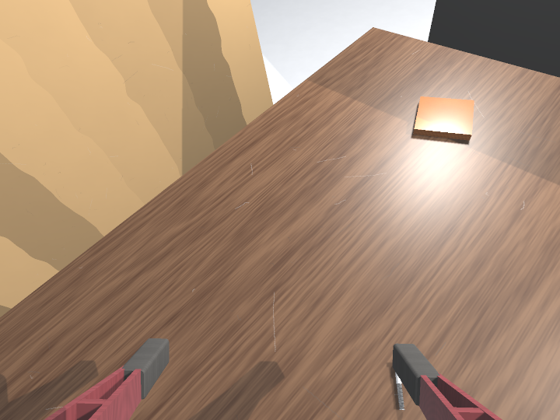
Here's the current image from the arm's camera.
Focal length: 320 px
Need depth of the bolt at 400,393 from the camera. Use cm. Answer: about 18.2 centimeters
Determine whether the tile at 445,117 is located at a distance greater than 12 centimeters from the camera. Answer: yep
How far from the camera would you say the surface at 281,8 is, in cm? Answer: about 183.9 centimeters
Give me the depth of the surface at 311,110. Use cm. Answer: about 33.9 centimeters
